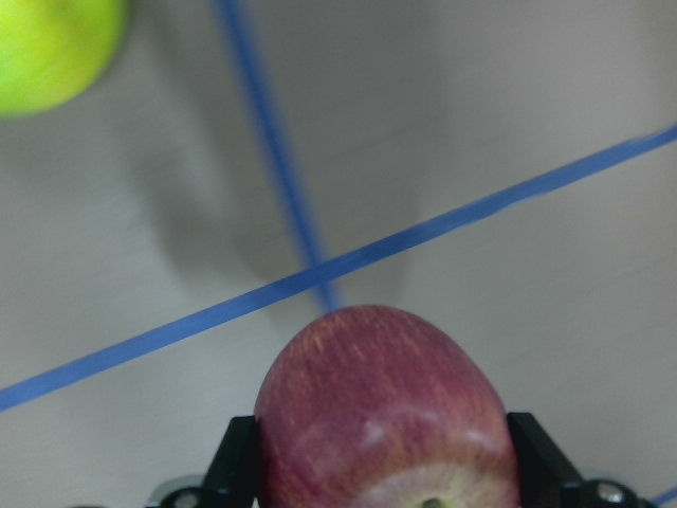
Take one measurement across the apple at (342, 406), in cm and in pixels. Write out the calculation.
True size ≈ 7.3 cm
Endpoints: (255, 406), (502, 406)
Apparent size = 502 − 255 = 247 px
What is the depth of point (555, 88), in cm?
24.3
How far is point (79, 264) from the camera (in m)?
0.218
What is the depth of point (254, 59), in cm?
21.2
